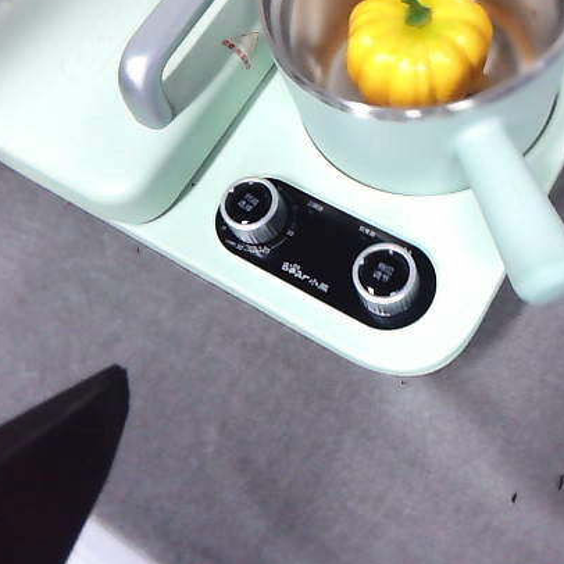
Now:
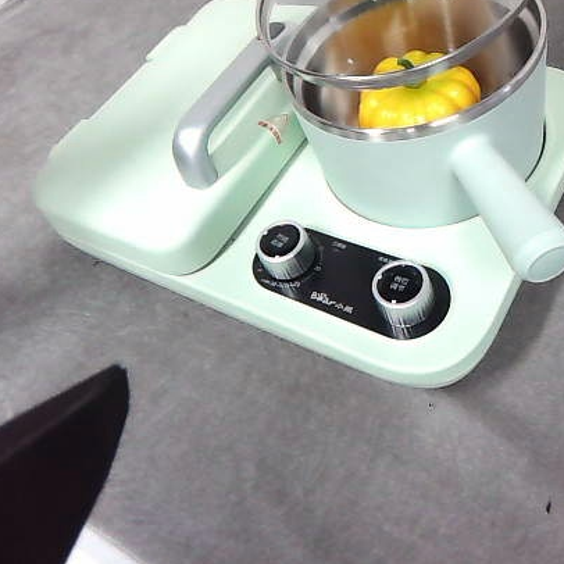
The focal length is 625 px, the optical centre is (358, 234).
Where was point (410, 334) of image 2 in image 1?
[390, 323]
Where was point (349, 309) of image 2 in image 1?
[324, 287]
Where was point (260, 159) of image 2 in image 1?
[225, 89]
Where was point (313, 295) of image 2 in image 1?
[284, 266]
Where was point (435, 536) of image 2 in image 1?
[399, 517]
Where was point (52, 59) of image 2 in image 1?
out of view
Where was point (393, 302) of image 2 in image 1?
[375, 293]
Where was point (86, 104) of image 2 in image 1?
out of view
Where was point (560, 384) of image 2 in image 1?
[537, 368]
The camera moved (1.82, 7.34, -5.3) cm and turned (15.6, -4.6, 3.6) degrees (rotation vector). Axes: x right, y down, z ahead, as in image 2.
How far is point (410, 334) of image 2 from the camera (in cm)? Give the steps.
Match in image 1: (390, 323)
Lens distortion: small
Corrected for the turn = (390, 323) rotated by (-15.6, 4.6, -3.6) degrees = (457, 506)
Parallax in y = 506 − 334 = 172 px
Pixels from centre = 506 − 234 = 272 px
Depth = (focal length × move down − pixels from centre × move ahead) / parallax = (625 × 7.34 − 272 × (-5.3)) / 172 = (4587.5 − (-1441.6)) / 172 = 6029.1 / 172 = 35.1 cm
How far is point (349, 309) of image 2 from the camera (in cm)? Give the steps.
Match in image 1: (324, 287)
Lens distortion: small
Corrected for the turn = (324, 287) rotated by (-15.6, 4.6, -3.6) degrees = (383, 467)
Parallax in y = 467 − 309 = 158 px
Pixels from centre = 467 − 234 = 233 px
Depth = (focal length × move down − pixels from centre × move ahead) / parallax = (625 × 7.34 − 233 × (-5.3)) / 158 = (4587.5 − (-1234.9)) / 158 = 5822.4 / 158 = 36.9 cm
